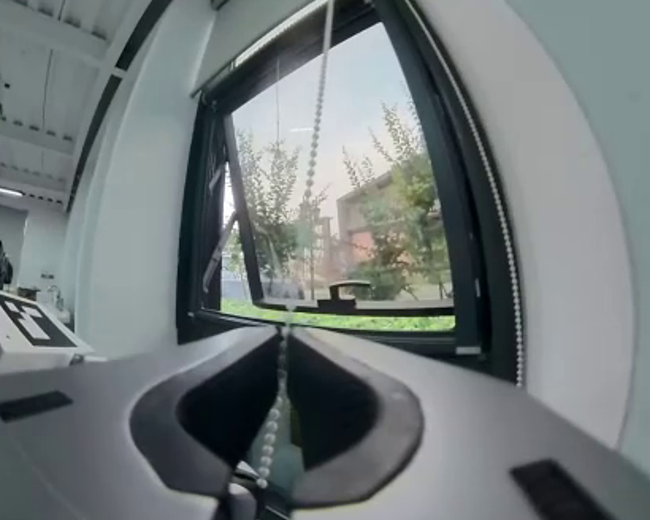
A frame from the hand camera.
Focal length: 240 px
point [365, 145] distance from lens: 0.544 meters
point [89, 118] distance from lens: 1.408 meters
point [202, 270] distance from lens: 0.690 meters
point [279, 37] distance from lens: 0.491 meters
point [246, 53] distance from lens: 0.579 meters
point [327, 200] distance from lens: 0.624 meters
